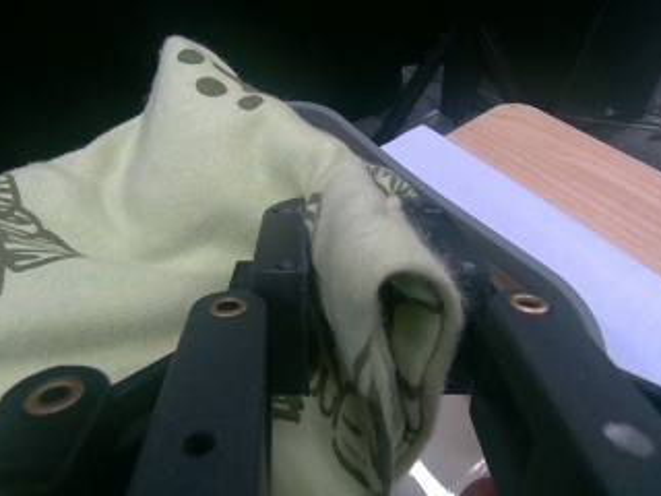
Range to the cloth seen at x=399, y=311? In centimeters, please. Close to 8 centimeters.
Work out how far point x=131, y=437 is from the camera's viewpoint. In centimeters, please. Approximately 6 centimeters.
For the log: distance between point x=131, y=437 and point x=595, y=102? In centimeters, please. Straight line: 150 centimeters.
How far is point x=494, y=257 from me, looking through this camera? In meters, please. Its depth is about 0.16 meters.
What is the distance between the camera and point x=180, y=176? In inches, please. I'd estimate 5 inches.
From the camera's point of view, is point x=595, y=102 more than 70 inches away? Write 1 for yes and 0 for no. 0
